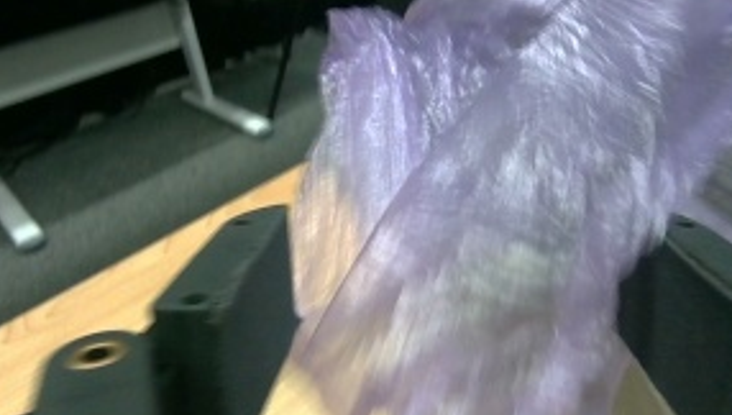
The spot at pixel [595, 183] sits 96 mm from the camera.
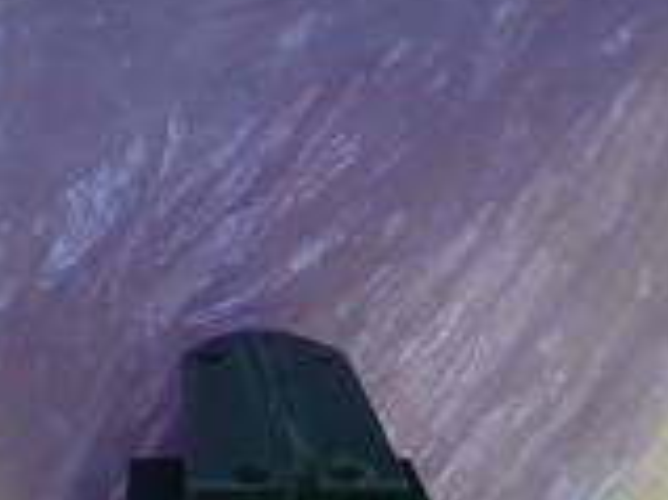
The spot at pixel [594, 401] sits 101 mm from the camera.
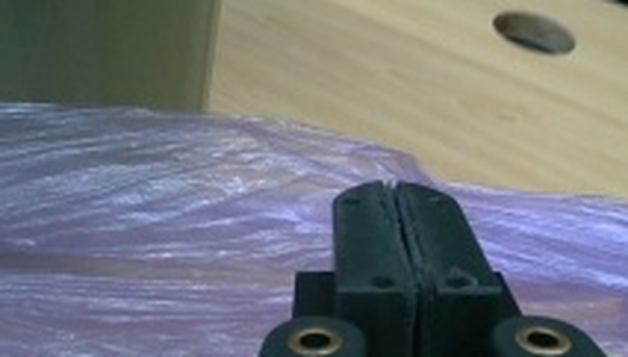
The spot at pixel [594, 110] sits 320 mm from the camera.
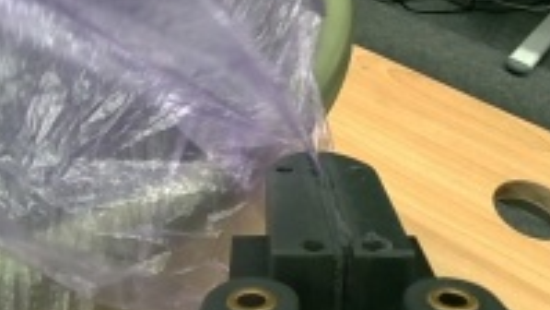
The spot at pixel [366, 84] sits 461 mm from the camera.
